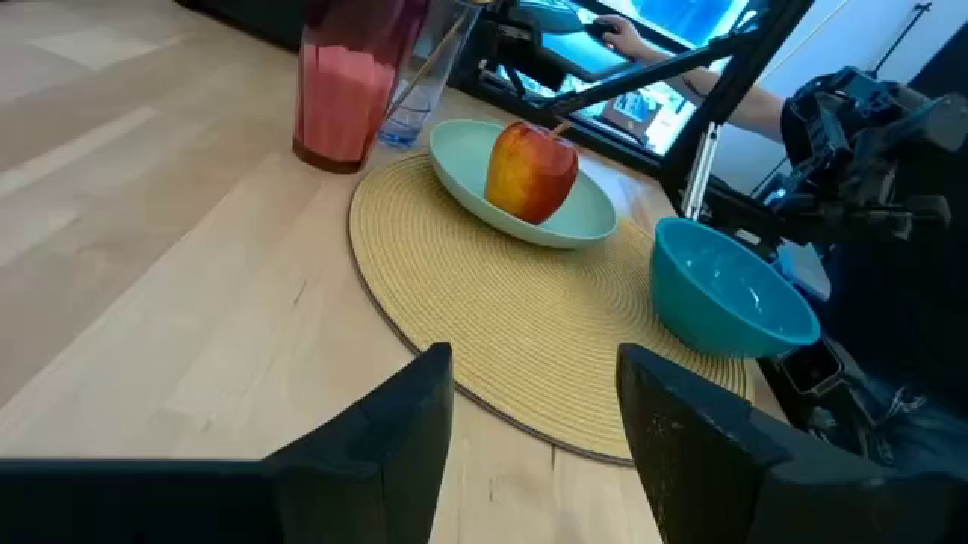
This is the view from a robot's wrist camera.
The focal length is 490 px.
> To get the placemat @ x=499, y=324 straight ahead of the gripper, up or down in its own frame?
Down.
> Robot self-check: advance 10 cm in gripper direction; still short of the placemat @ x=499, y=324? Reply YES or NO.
YES.
